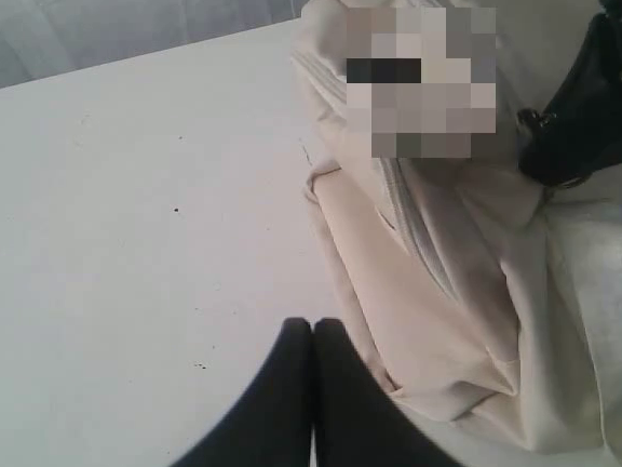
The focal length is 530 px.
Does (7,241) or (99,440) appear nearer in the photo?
(99,440)

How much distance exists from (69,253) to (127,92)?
234 mm

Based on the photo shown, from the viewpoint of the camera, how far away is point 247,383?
370 mm

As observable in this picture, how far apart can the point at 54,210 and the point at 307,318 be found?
27.9 cm

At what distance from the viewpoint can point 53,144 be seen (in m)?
0.573

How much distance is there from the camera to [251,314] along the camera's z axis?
405 mm

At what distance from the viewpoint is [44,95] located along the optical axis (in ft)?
2.081

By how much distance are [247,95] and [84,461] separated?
386 mm

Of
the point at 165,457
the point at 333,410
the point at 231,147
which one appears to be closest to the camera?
the point at 333,410

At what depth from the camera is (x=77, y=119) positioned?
1.954 ft

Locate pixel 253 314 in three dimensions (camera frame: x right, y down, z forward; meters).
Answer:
(-0.044, 0.061, 0.404)

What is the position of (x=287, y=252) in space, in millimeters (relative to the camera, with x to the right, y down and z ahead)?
(-19, 16, 437)

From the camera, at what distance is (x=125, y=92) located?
2.023 ft

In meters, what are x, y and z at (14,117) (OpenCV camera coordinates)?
(-0.343, -0.135, 0.613)

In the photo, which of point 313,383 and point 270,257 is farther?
point 270,257

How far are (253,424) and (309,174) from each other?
0.410 metres

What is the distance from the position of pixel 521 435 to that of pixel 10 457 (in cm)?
32.1

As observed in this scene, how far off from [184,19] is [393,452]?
2.432 feet

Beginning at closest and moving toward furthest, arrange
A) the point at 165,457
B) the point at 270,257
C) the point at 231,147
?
1. the point at 165,457
2. the point at 270,257
3. the point at 231,147

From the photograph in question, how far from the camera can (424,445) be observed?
72mm

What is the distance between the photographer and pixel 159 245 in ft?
1.510

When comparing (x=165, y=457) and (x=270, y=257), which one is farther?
(x=270, y=257)

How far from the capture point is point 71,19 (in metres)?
0.681
